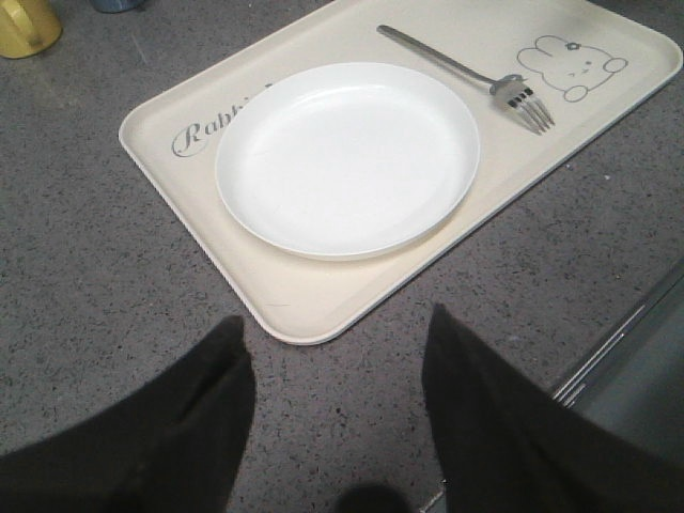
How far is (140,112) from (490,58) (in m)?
0.29

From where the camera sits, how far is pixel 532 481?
0.07 m

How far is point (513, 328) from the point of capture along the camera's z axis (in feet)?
0.95

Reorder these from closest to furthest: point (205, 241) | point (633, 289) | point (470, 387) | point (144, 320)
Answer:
point (470, 387) < point (633, 289) < point (144, 320) < point (205, 241)

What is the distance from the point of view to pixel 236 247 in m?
0.35

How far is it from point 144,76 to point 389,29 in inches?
8.77

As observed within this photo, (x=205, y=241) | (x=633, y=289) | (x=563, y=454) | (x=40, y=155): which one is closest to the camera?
(x=563, y=454)

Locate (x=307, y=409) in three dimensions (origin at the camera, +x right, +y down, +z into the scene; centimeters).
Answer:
(-1.9, 9.4, 27.8)

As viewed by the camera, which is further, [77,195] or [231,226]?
[77,195]

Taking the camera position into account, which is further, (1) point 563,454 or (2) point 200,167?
(2) point 200,167

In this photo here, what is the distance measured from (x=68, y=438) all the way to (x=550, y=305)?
27.4 centimetres

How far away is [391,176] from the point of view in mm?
363

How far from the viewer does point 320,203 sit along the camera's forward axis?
0.36m

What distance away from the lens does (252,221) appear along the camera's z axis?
0.35m

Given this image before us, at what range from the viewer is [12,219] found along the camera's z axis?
0.39 metres

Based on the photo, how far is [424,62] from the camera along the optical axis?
0.43 metres

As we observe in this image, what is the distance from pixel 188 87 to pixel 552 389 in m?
0.35

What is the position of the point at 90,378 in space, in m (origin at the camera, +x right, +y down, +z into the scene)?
(-0.146, 0.084, 0.304)

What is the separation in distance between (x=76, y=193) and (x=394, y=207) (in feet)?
0.78

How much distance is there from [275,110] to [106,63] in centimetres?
19.9

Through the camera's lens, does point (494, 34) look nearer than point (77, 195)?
No

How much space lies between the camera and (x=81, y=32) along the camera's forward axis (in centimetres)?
53.0

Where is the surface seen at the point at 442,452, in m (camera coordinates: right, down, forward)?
(0.020, 0.044, 0.106)
